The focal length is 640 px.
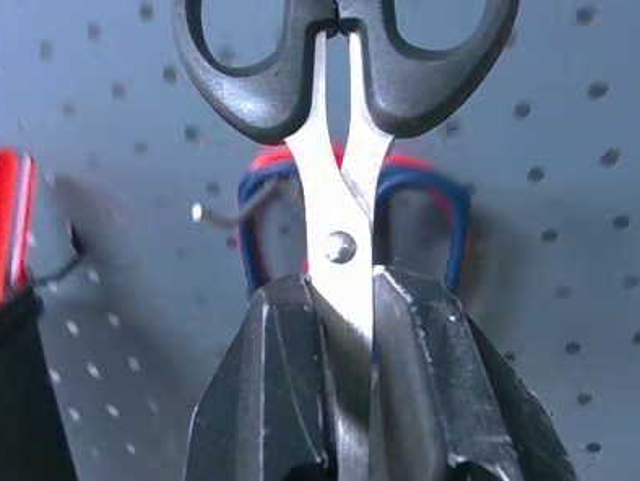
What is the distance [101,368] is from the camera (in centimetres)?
31.3

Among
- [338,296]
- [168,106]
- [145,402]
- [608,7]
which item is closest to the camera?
[338,296]

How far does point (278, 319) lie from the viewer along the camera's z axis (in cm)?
8.3

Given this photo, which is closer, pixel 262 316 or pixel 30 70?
pixel 262 316

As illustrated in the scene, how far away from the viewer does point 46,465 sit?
0.832 feet

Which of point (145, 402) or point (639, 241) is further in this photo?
point (145, 402)

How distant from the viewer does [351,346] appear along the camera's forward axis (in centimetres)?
9.8

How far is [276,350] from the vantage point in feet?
0.253

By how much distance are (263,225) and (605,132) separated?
0.422 ft

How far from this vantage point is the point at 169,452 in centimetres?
32.5

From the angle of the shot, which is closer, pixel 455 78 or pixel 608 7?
pixel 455 78

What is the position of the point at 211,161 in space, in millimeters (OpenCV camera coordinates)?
(-44, -31, 256)

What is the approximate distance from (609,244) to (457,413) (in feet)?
0.618

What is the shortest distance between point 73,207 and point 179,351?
82 mm

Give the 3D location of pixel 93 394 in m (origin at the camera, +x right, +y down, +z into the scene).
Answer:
(-0.115, 0.078, 0.321)

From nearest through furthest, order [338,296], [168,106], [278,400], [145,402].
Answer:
[278,400] < [338,296] < [168,106] < [145,402]

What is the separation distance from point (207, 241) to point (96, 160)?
0.191ft

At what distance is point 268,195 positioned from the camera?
0.834ft

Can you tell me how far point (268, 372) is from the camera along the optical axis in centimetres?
7.3

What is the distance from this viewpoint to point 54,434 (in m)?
0.260

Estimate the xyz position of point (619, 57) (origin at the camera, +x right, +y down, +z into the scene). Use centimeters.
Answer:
(9.6, -5.9, 21.0)

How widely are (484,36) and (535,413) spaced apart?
0.197 ft

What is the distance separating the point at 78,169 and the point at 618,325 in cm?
22.6
